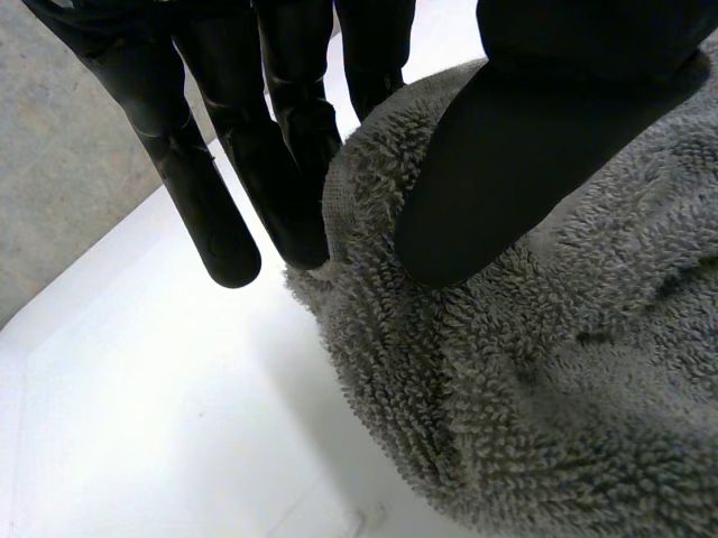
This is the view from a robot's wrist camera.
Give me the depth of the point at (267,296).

34.9 centimeters

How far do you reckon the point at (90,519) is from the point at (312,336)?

18.4 centimeters

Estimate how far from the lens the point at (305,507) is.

21.9 centimeters

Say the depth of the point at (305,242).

12.8 centimeters

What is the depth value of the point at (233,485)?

24.8 centimeters

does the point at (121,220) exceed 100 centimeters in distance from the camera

no

